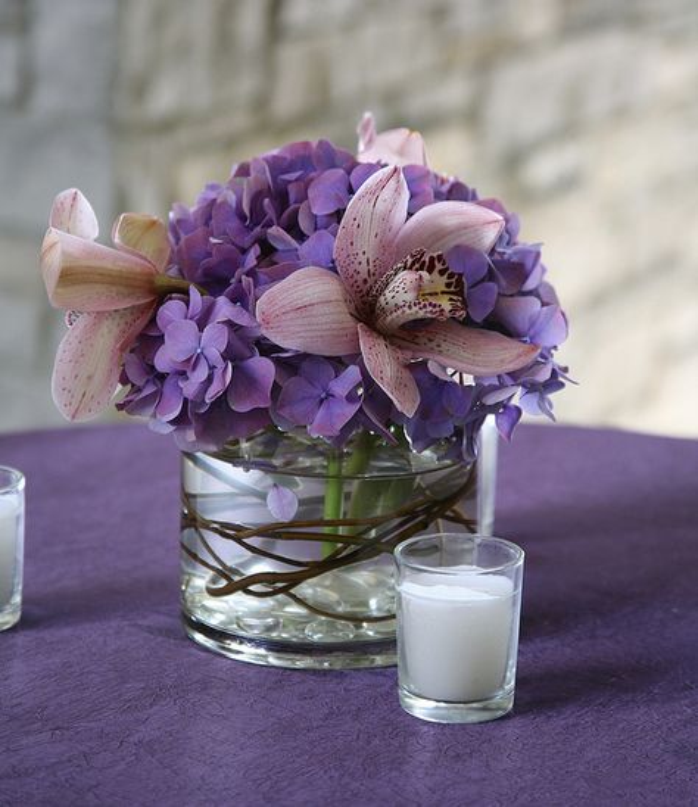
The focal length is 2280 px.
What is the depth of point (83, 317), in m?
1.105
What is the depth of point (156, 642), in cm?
116.3
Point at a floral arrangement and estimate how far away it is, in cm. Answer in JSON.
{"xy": [307, 305], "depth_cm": 107.1}
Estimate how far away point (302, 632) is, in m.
1.134
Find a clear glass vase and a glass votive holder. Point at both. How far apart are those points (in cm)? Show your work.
Clear glass vase: pixel (311, 545), depth: about 112.5 cm
Glass votive holder: pixel (458, 626), depth: about 106.7 cm
Gap across the image: about 7.8 cm
Depth gap = 112.5 - 106.7 = 5.8 cm
Total distance = sqrt(gap across the image^2 + depth gap^2) = sqrt(7.8^2 + 5.8^2) = 9.7 cm
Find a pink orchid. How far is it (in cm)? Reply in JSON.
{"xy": [392, 293], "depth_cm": 108.9}
